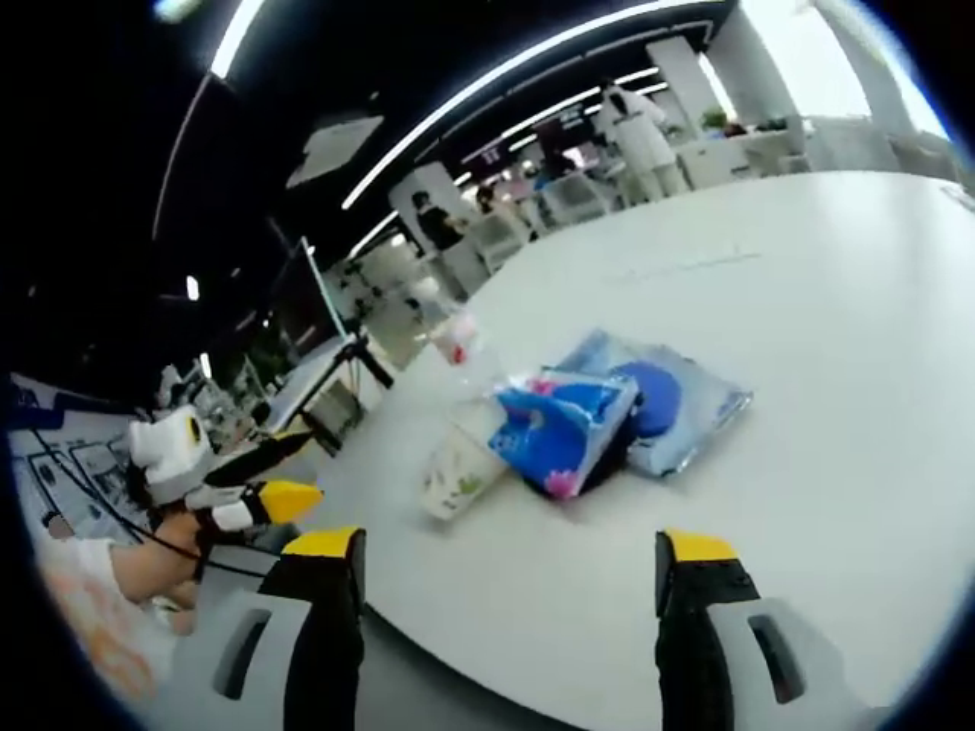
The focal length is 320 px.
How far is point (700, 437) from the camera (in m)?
0.210
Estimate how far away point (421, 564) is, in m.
0.268
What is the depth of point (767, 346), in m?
0.242
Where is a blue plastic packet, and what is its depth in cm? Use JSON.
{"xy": [567, 418], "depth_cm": 25.7}
